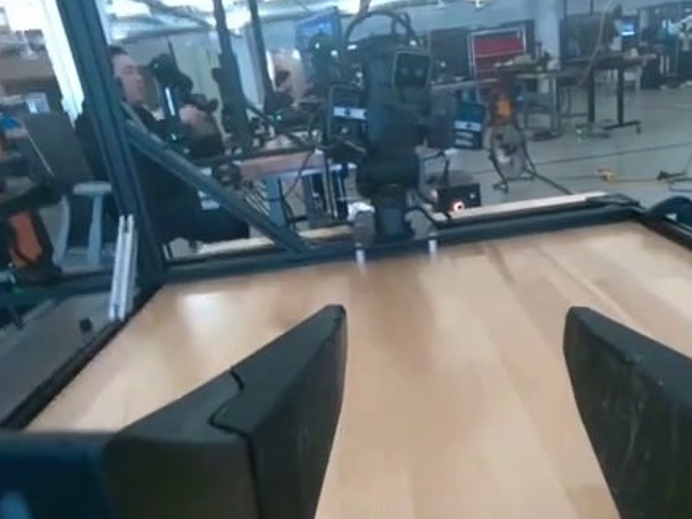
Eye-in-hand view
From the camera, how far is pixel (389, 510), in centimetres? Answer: 31.2 centimetres.
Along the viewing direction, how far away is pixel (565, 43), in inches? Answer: 168.3 inches.
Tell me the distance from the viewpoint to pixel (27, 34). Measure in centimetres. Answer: 324.7 centimetres.
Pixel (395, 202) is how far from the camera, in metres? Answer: 0.746 metres.
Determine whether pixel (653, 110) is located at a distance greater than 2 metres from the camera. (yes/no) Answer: Yes.
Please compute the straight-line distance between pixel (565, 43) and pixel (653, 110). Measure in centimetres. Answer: 102.8 centimetres.
